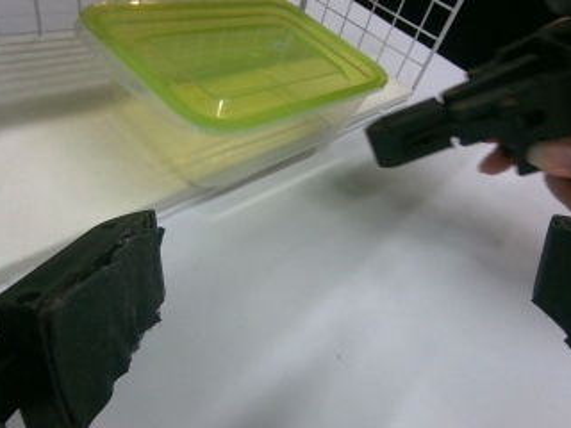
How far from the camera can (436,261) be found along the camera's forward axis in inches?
9.24

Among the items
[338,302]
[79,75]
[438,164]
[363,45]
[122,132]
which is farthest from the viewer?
[363,45]

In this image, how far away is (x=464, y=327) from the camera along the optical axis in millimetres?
205

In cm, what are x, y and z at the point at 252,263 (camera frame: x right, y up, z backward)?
(-1.6, -2.5, -19.8)

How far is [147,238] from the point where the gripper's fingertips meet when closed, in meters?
0.055

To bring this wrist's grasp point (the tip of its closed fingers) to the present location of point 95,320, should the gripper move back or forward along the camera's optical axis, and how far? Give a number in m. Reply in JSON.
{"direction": "back", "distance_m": 0.046}

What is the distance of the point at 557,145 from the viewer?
173 millimetres

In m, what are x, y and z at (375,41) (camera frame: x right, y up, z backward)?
(0.107, 0.204, -0.452)

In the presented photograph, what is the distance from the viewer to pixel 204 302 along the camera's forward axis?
6.97 inches

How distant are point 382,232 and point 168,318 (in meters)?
0.135

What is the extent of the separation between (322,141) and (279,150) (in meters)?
0.048

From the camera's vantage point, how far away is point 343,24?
422 millimetres

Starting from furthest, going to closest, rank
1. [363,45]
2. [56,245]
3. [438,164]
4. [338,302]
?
[363,45], [438,164], [338,302], [56,245]

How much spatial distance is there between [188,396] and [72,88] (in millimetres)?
184

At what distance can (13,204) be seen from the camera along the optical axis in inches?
6.65

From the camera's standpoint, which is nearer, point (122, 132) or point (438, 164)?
point (122, 132)

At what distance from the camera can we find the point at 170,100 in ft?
0.539

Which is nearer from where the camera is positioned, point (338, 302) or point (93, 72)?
point (338, 302)

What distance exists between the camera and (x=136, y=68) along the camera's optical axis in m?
0.172

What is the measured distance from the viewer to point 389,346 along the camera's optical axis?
0.185 metres

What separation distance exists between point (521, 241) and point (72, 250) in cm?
29.2

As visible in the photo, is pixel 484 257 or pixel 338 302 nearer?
pixel 338 302

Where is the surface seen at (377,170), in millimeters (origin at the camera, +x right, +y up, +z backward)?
(69, 32, -284)

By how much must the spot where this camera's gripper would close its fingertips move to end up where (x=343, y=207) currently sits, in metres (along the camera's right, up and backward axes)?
(0.020, 0.012, -0.132)

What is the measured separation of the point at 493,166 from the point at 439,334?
0.326 feet

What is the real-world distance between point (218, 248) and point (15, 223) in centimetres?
8.4

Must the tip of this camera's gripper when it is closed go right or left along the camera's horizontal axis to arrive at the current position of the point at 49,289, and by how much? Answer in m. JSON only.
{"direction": "left", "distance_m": 0.053}
